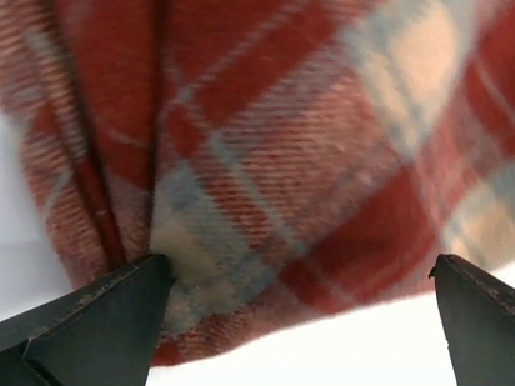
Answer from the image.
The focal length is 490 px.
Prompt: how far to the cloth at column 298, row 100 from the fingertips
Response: approximately 5.4 cm

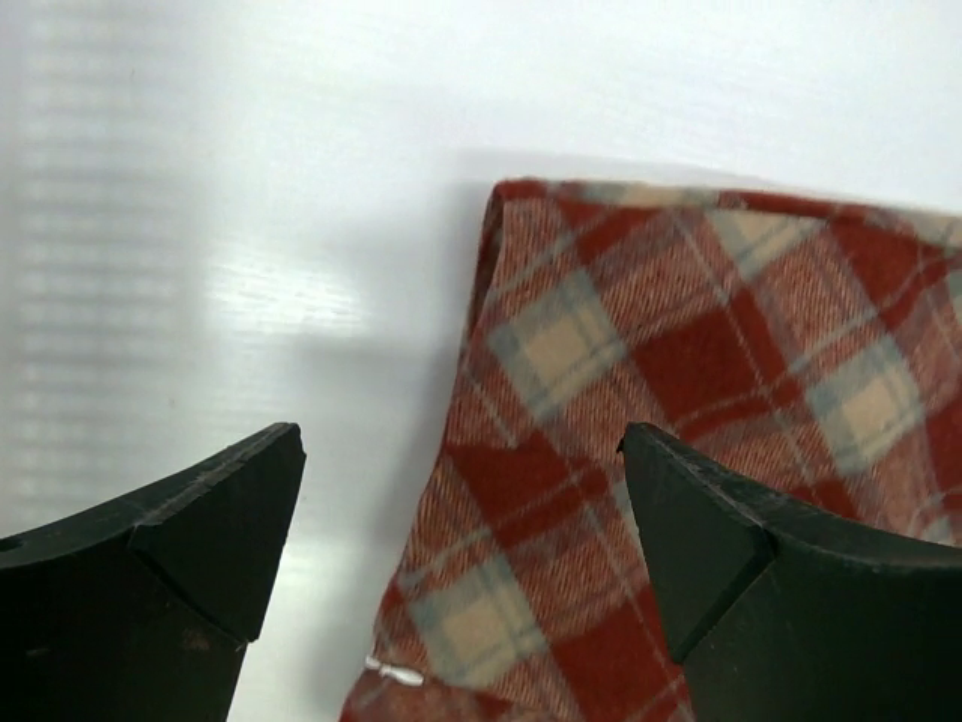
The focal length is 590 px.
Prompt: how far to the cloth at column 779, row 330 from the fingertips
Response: approximately 14.9 cm

